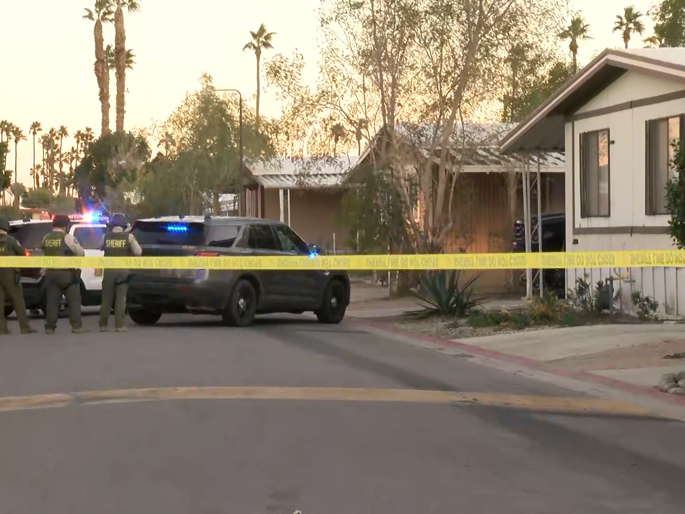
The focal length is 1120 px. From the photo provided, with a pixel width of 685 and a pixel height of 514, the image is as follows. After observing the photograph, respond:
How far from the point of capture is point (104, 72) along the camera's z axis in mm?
70859

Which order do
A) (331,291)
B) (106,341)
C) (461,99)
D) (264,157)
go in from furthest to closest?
(264,157)
(461,99)
(331,291)
(106,341)

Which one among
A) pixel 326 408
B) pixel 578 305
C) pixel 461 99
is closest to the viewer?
pixel 326 408

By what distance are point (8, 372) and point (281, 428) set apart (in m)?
5.44

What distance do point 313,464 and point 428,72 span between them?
715 inches

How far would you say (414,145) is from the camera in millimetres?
24475

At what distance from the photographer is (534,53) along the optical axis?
72.7 feet

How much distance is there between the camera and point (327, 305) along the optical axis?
18453 mm

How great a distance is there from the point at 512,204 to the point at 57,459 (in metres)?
23.2

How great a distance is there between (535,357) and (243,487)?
266 cm

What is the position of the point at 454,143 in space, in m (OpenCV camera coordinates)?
(2.46, -2.50, 24.62)

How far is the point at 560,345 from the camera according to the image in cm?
642

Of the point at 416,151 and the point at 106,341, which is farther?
the point at 416,151

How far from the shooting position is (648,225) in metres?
15.4

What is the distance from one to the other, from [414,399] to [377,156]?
66.6 ft

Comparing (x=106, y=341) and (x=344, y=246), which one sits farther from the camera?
(x=344, y=246)

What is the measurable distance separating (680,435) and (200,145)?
56237 mm

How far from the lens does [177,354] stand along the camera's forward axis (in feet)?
38.7

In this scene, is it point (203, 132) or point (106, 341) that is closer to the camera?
point (106, 341)

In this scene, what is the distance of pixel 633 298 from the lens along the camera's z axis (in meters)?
5.82

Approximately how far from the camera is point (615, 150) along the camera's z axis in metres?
16.5

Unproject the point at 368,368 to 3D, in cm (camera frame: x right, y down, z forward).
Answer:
(23, 98, 993)

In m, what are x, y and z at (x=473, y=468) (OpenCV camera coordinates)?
(0.58, 0.93, 4.96)
